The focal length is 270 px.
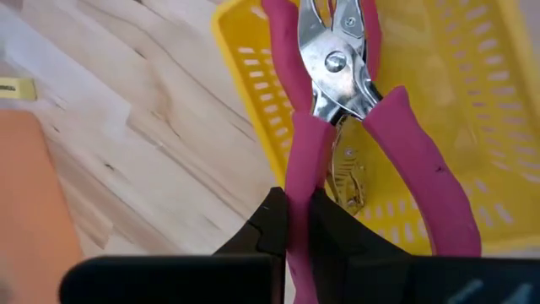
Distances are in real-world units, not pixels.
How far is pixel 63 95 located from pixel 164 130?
0.12m

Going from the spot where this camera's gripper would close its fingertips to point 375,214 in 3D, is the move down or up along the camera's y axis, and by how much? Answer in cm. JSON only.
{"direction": "down", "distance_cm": 2.4}

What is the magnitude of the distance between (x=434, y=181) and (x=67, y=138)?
1.076ft

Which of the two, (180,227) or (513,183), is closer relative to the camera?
(513,183)

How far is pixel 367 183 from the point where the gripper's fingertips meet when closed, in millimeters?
93

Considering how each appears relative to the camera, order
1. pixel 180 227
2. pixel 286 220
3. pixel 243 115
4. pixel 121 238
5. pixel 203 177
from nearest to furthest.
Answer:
pixel 286 220
pixel 243 115
pixel 203 177
pixel 180 227
pixel 121 238

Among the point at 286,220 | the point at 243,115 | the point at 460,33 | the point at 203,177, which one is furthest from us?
the point at 203,177

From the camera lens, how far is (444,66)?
15.2 cm

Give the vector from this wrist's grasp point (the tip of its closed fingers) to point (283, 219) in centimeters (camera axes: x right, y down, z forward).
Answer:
(-0.7, 0.0, -3.2)

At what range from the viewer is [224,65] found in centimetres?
20.0

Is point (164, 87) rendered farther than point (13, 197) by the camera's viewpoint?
No

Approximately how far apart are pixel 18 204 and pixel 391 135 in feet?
1.11

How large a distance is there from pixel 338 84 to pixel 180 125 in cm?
16.8

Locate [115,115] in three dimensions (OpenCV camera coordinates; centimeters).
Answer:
(-14.3, -3.4, 25.1)

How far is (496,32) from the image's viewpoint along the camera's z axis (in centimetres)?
12.0

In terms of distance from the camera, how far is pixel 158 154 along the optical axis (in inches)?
9.56

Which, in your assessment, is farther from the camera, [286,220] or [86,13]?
[86,13]

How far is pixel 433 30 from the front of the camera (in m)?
0.15

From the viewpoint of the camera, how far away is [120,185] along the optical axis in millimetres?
269

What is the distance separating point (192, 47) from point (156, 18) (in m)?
0.04

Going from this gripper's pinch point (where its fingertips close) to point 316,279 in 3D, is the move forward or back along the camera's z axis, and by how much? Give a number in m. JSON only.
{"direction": "back", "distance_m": 0.027}

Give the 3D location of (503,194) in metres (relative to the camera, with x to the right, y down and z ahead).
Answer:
(0.133, 0.024, 0.155)

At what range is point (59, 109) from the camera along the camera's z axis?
276 millimetres

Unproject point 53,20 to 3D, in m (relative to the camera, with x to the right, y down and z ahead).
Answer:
(-0.201, -0.122, 0.251)

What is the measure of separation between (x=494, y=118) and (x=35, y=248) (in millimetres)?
397

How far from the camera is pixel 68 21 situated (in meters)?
0.24

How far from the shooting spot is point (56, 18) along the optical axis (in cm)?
24.9
